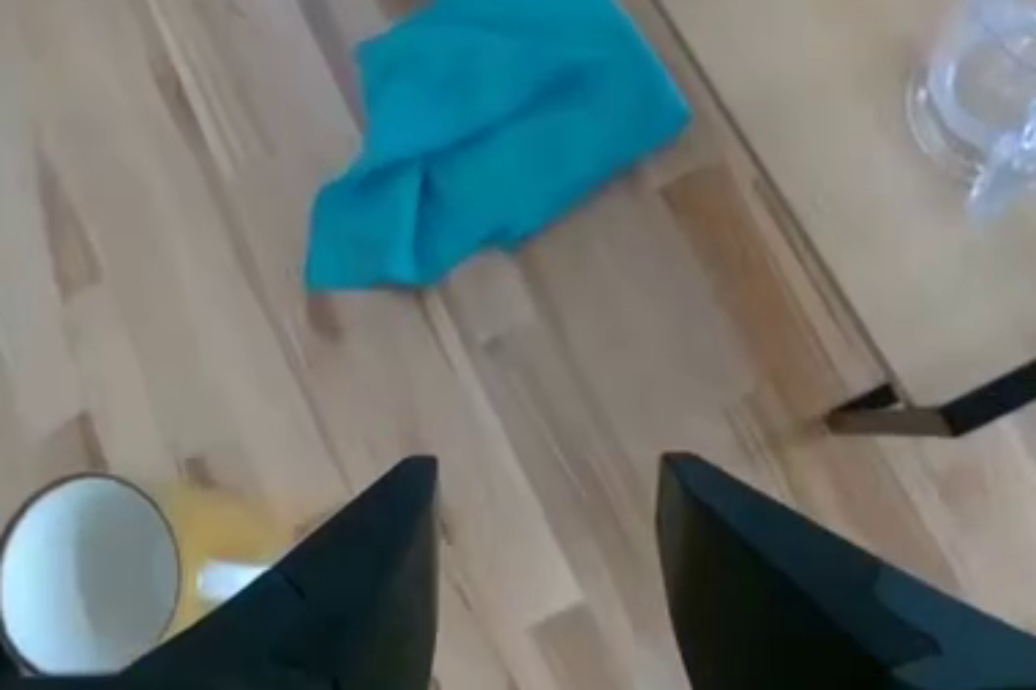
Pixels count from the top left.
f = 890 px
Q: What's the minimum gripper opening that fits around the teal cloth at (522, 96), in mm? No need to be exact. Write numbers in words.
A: One hundred forty-six millimetres
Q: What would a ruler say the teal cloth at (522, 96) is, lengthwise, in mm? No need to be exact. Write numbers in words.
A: Two hundred fifteen millimetres
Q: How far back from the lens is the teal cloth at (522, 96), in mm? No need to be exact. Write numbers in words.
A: Four hundred eighty-eight millimetres
